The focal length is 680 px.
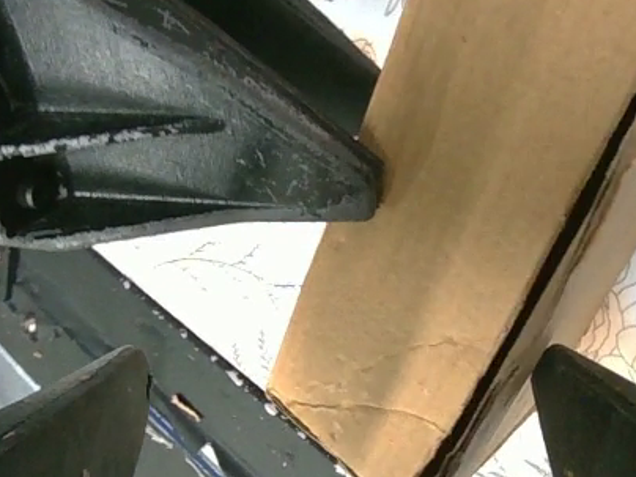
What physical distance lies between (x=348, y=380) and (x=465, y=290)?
39mm

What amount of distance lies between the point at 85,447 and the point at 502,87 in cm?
9.3

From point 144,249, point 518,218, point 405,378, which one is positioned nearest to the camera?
point 518,218

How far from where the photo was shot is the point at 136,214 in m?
0.148

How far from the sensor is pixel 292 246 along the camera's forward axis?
11.42 inches

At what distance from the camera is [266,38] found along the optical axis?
0.155m

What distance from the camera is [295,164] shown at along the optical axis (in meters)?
0.136

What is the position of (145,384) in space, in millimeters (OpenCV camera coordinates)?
(-37, 31, 145)

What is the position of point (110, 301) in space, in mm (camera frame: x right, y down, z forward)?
(-116, 36, 384)

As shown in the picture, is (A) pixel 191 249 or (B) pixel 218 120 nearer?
(B) pixel 218 120

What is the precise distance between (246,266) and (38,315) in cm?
19.4

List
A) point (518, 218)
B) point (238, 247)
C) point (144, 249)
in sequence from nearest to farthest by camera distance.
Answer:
1. point (518, 218)
2. point (238, 247)
3. point (144, 249)

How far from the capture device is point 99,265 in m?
0.385

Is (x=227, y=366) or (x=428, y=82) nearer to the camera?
(x=428, y=82)

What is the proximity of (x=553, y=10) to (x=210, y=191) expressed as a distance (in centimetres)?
7.5

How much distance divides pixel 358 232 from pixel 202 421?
23.5 cm

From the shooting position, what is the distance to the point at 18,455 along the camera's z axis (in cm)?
8.9

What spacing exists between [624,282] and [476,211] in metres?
0.102

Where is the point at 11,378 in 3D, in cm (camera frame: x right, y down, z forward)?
(-21.4, 9.9, 47.9)

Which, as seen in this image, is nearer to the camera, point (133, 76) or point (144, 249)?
point (133, 76)

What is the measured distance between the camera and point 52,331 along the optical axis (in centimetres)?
42.7

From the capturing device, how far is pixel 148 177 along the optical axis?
14.8 centimetres

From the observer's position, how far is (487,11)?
4.67 inches
